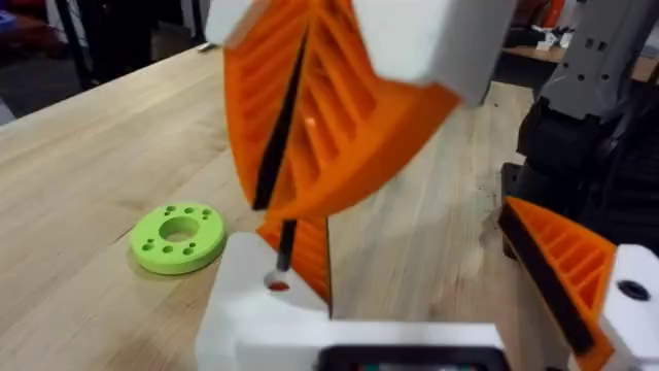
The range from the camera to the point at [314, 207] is 87 millimeters.
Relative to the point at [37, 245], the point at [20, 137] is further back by 143 millimeters.
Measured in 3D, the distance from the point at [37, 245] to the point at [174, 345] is 191 millimeters.
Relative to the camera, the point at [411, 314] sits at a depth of 341 millimeters.
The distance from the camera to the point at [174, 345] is 301 millimeters.
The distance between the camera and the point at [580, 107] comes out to 346 millimeters.
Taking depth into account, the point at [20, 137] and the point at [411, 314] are 558 millimeters apart.
